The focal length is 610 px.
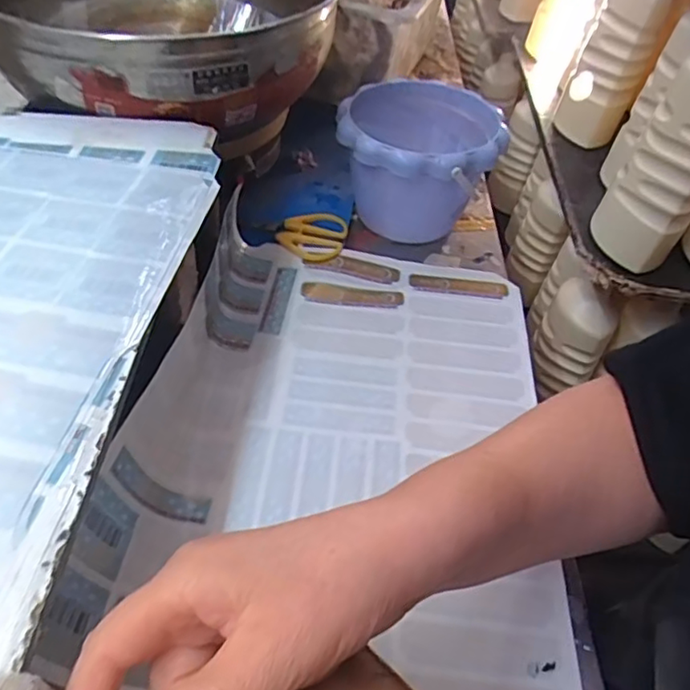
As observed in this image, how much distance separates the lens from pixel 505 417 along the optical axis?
0.479 m

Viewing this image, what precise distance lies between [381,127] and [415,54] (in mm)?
327

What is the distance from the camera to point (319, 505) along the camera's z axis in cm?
41.7

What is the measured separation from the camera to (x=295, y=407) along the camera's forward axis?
0.471 m

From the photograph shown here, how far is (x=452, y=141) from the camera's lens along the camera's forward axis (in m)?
0.612

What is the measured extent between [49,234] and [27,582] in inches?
8.79

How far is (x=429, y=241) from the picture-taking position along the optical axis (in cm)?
62.5

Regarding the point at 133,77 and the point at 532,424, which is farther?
the point at 133,77

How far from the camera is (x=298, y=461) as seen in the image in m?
0.437

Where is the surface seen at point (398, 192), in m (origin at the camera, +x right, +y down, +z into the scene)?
(0.049, -0.139, 0.559)

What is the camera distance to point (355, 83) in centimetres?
75.3

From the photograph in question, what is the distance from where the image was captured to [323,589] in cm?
21.3

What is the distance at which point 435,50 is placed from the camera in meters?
0.988

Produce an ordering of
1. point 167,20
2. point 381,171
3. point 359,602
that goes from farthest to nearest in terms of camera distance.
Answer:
1. point 167,20
2. point 381,171
3. point 359,602

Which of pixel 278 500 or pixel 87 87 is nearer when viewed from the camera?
pixel 278 500

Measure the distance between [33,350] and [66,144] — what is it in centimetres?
20.6

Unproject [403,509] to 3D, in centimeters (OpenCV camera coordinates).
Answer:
(2.3, 6.5, 24.2)

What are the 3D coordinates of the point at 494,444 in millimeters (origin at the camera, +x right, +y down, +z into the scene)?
(73, 48, 299)

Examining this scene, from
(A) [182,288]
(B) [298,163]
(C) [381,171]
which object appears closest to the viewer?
(A) [182,288]

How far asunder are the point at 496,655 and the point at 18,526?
0.270 metres

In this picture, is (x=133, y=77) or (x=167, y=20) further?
(x=167, y=20)

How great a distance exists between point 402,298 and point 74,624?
0.361m

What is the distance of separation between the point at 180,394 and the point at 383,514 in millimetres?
253
